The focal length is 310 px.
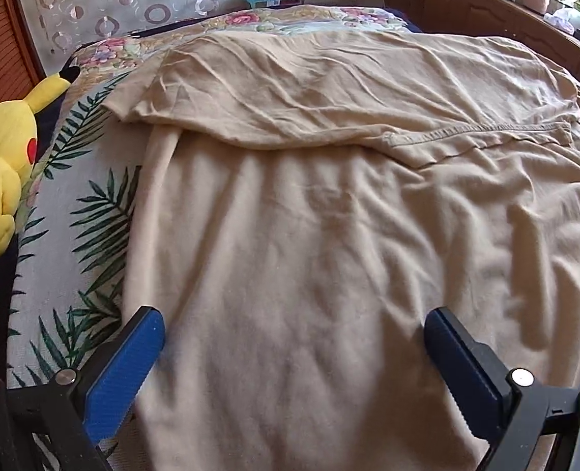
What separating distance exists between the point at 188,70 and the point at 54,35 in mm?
1971

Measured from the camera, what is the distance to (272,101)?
6.96 inches

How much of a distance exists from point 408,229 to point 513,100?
196 millimetres

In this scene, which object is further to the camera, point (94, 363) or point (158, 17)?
point (158, 17)

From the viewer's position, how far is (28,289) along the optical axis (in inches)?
4.48

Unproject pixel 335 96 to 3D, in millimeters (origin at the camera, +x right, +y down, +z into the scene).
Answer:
(28, -85, 179)

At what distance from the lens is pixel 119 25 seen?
1328 mm

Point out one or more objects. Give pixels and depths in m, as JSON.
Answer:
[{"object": "bed cover", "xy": [98, 213], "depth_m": 0.142}, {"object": "beige T-shirt", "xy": [327, 213], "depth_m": 0.135}, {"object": "stitched hem", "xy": [475, 128], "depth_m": 0.172}]

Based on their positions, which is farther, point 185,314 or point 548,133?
point 548,133

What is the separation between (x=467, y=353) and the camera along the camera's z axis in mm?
77

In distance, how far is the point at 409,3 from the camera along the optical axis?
4.848ft

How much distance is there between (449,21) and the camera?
4.143 feet

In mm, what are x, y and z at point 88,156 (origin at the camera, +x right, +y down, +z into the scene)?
(-130, -49, 168)

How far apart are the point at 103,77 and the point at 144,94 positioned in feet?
2.75

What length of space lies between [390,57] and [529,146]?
13.0 cm

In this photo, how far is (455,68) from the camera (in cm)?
22.0

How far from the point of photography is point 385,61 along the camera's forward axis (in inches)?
8.41

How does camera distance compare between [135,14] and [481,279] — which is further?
[135,14]
